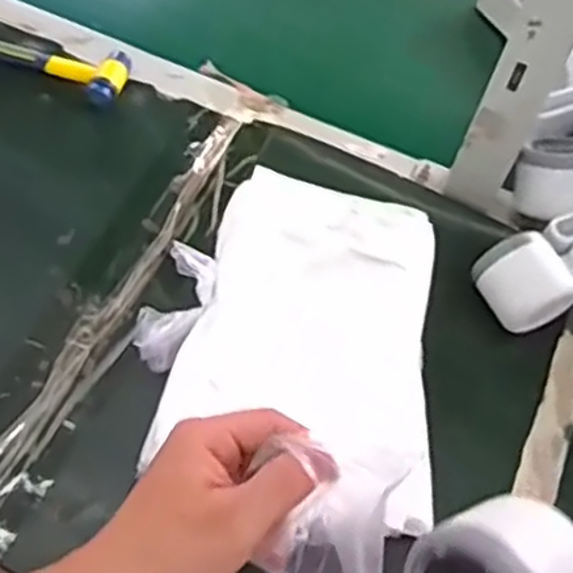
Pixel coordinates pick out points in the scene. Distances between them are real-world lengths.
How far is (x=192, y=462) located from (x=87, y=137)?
396 millimetres

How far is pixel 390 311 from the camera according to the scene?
56.4 centimetres

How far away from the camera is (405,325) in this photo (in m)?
0.562

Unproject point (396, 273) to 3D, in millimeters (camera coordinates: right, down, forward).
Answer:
(76, -10, 579)

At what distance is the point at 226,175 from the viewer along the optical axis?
661mm

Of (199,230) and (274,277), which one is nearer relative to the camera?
(274,277)

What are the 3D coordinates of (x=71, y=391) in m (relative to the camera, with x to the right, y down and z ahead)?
(-0.147, 0.071, 0.549)

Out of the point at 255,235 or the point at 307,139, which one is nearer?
the point at 255,235

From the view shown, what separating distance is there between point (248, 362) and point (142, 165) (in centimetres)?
23.5

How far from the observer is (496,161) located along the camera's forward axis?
620mm

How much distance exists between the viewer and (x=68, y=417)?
0.539 meters

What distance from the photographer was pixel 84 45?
0.750 metres

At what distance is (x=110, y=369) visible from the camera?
56.0cm

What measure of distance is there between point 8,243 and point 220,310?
192 millimetres

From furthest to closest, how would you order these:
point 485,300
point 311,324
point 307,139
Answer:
point 307,139 → point 485,300 → point 311,324

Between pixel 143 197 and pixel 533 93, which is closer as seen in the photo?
pixel 533 93

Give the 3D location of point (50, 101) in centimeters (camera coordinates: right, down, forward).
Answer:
(-20.7, -16.2, 69.7)

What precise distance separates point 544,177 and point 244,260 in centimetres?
25.9

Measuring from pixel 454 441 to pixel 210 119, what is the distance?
0.340 metres

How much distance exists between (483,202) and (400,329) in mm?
164

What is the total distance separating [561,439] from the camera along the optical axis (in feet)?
1.908

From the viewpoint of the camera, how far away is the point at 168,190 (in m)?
0.658

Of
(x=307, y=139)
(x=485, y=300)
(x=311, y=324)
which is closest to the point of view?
(x=311, y=324)
